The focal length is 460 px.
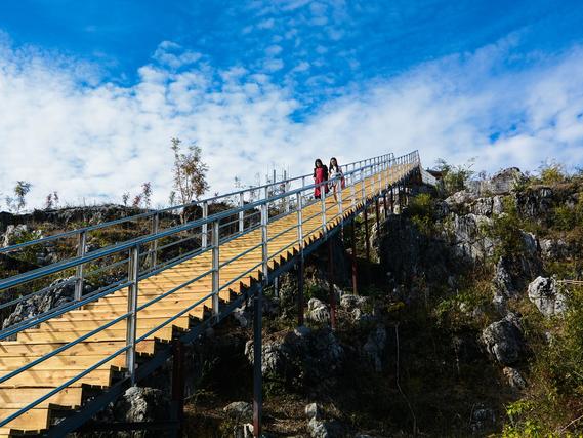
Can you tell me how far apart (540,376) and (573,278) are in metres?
6.64

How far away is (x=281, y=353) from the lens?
9.76 meters

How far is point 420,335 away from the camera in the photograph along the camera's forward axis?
43.0 feet

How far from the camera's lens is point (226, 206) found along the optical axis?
64.7ft

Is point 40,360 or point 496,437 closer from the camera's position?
point 40,360

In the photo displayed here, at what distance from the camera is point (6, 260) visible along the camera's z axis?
1221cm

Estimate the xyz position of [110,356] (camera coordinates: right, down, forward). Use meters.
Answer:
(-1.61, 1.22, 4.07)

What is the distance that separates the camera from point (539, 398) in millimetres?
8796

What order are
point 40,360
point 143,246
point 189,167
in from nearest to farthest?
point 40,360
point 143,246
point 189,167

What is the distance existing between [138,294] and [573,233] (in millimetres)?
15866

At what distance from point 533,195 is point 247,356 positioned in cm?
1373

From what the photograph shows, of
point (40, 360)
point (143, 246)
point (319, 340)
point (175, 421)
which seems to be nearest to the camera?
point (40, 360)

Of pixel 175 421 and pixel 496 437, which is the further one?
pixel 496 437

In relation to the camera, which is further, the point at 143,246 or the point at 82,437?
the point at 143,246

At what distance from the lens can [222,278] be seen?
6.99 meters

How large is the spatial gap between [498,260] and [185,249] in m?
10.3

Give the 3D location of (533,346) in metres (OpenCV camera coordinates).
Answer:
(6.09, 3.21, 11.88)

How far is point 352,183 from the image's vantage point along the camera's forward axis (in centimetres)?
1321

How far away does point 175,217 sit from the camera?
17.6 metres

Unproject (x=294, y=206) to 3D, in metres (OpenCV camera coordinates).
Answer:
(0.11, -0.45, 16.87)

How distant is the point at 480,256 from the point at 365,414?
9.09 metres

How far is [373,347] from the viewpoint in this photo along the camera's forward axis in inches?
464

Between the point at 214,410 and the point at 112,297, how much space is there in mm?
3396
